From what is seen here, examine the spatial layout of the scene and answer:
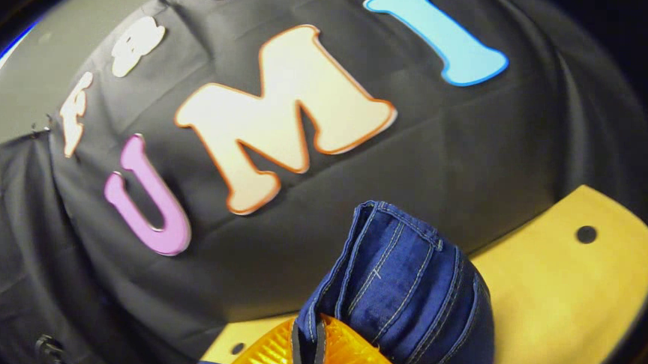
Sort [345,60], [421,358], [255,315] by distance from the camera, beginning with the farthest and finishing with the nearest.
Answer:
1. [255,315]
2. [345,60]
3. [421,358]

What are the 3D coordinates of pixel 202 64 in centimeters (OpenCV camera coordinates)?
(-24.4, -29.2, 40.2)

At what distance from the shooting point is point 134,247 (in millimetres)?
476

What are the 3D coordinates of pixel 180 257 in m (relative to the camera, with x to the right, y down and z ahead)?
(-0.341, 0.193, 0.469)

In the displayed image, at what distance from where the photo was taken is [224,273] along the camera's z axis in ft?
1.548

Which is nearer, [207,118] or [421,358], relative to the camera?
[421,358]

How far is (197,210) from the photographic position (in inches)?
17.72

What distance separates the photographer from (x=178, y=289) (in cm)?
48.5

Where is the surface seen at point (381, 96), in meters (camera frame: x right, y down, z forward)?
(0.097, -0.165, 0.377)

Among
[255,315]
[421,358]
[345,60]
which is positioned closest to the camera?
[421,358]

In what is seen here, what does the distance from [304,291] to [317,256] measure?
0.114 metres

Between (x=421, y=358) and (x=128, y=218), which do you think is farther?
(x=128, y=218)

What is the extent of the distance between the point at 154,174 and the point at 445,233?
62.6 cm

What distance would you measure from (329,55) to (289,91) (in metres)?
0.105

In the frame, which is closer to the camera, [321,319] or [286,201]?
[321,319]

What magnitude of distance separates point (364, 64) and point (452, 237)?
0.396 metres

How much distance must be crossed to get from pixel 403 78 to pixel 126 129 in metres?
0.628

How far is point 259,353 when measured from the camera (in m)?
0.079

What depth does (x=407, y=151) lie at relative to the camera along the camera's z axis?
0.389 metres

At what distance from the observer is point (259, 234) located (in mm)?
450

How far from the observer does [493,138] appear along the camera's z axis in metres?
0.361

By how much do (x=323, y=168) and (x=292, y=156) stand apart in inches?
2.27

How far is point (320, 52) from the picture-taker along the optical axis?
0.372m
